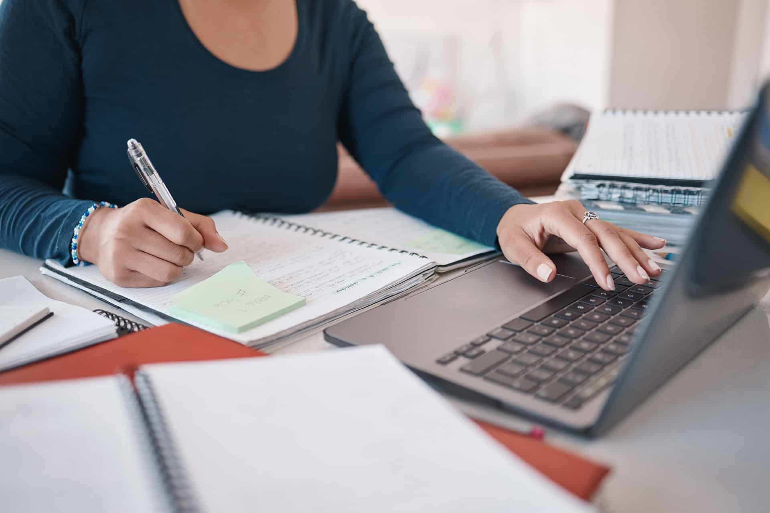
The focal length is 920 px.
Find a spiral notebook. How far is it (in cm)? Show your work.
Location: (281, 266)
Edges: (44, 272), (435, 266)
Size in pixels = sqrt((435 - 44)**2 + (272 - 266)**2) = 391 px
Physical size ~ 37.1 cm
Distance = focal length * physical size / size in pixels = 920 * 37.1 / 391 = 87.3 cm
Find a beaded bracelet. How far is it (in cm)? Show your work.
Location: (81, 225)
Edges: (72, 262), (99, 201)
Size in pixels = sqrt((99 - 72)**2 + (262 - 201)**2) = 67 px
Physical size ~ 6.5 cm
Distance = focal length * physical size / size in pixels = 920 * 6.5 / 67 = 89.3 cm
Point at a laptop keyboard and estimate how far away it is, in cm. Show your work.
Location: (563, 342)
Edges: (440, 363), (661, 285)
Size in pixels = sqrt((661 - 440)**2 + (363 - 285)**2) = 234 px
Physical size ~ 17.6 cm
Distance = focal length * physical size / size in pixels = 920 * 17.6 / 234 = 69.2 cm
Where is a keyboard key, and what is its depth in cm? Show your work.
Location: (557, 303)
Edges: (521, 318), (590, 287)
Size in pixels = sqrt((590 - 521)**2 + (318 - 287)**2) = 76 px
Physical size ~ 6.3 cm
Distance = focal length * physical size / size in pixels = 920 * 6.3 / 76 = 76.3 cm
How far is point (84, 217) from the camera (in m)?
0.89
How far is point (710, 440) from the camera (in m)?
0.61
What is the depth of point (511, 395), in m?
0.62
